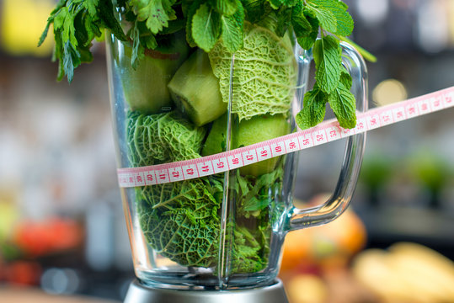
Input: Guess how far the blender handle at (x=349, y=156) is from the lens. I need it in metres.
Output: 0.546 metres.
